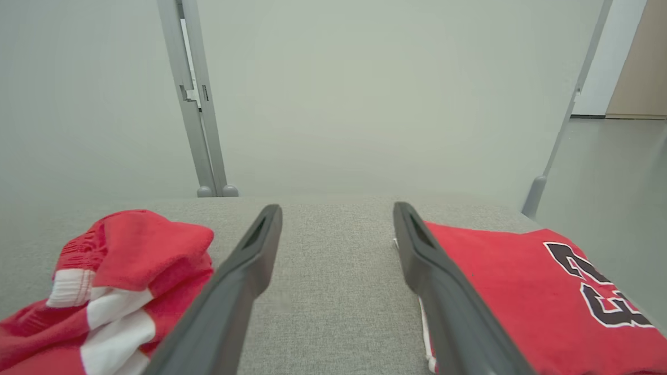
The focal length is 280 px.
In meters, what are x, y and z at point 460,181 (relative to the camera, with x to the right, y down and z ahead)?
(0.377, -0.018, 0.834)

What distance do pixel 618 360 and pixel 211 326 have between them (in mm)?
291

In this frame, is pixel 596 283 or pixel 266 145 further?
pixel 266 145

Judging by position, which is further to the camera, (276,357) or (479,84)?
(479,84)

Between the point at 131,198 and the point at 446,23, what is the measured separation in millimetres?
917

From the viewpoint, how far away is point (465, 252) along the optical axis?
0.261 metres

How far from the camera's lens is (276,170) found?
75.6 centimetres

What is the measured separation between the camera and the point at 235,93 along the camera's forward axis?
2.158 feet

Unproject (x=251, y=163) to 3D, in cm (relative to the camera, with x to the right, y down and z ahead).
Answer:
(-21.8, -6.3, 74.1)

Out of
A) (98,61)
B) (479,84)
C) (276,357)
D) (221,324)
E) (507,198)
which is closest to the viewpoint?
(221,324)

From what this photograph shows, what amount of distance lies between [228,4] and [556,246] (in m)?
0.702

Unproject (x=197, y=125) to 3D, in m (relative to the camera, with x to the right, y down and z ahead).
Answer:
(-0.338, -0.154, 0.681)

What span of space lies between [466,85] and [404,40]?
20.1 cm

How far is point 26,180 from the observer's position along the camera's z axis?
2.256 ft

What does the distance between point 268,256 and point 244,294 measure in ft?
0.054

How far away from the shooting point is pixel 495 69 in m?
0.701

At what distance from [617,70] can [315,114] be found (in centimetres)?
339.9

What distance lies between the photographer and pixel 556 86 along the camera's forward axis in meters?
0.743

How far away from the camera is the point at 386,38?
2.100 ft

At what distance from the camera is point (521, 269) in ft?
0.831

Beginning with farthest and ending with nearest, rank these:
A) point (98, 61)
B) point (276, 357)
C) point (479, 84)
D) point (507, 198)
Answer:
point (507, 198)
point (479, 84)
point (98, 61)
point (276, 357)

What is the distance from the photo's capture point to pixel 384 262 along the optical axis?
0.302 metres
